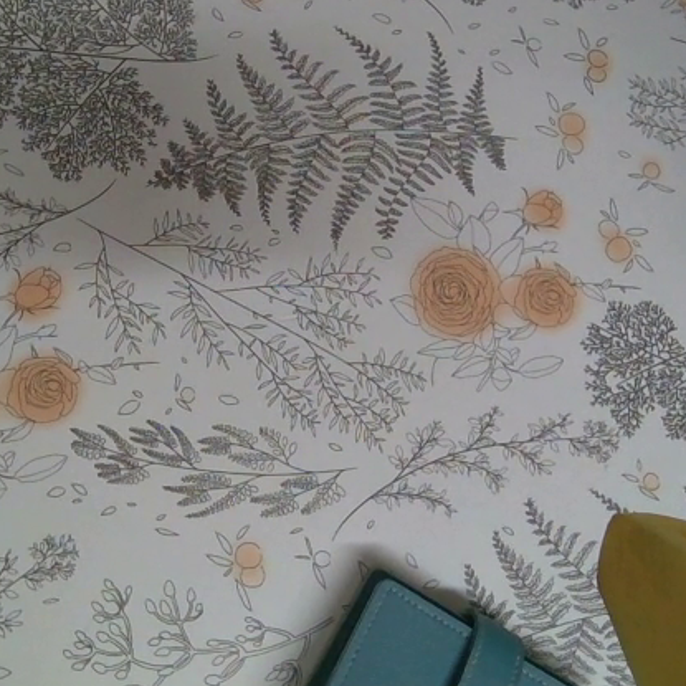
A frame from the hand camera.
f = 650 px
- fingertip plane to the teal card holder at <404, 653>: 9 centimetres
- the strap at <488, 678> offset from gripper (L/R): 8 centimetres to the right
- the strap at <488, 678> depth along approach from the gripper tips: 8 centimetres
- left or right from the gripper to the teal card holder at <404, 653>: Right
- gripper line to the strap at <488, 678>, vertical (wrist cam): 15 centimetres down
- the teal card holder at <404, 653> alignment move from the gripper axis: 5 centimetres to the right, then 14 centimetres down
